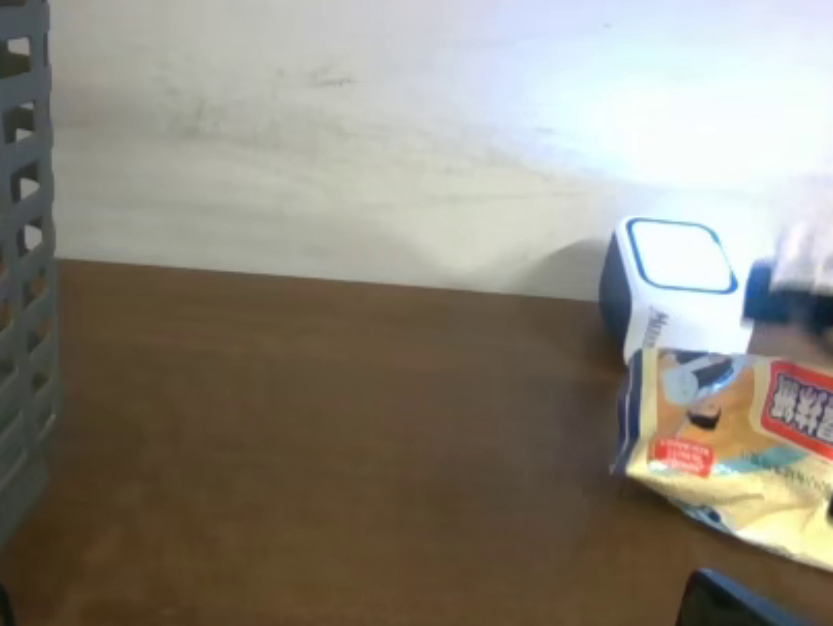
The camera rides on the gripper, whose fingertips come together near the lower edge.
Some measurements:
Input: Please say if the cream snack bag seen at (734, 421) is on the left or right of the tool.
Output: Right.
Input: At what distance from the camera does the cream snack bag appear?
Output: 36 centimetres.
